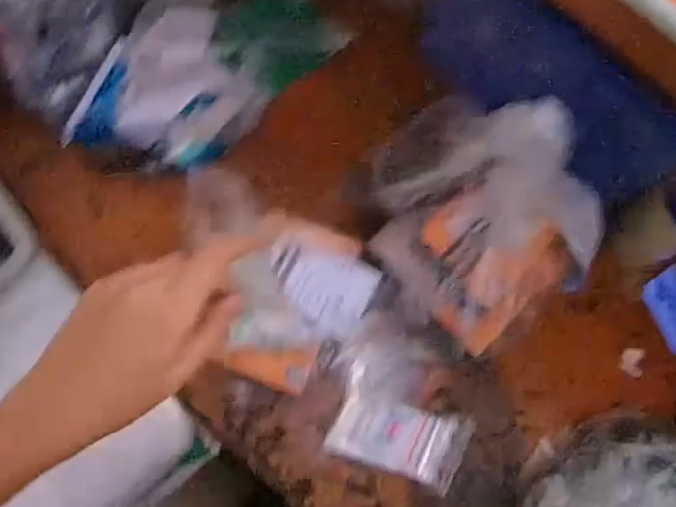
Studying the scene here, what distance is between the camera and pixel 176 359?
0.922 ft

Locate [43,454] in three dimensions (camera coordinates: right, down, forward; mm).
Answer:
(-142, 106, 256)

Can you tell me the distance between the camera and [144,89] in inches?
25.06

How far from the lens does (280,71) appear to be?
70.7 cm

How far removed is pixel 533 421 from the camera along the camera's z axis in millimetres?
695

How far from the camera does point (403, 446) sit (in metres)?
0.644

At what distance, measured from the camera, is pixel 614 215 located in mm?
656

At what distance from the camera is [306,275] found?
60.0cm

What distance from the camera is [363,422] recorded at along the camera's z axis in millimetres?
656

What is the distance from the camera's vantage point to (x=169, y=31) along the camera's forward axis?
26.86 inches
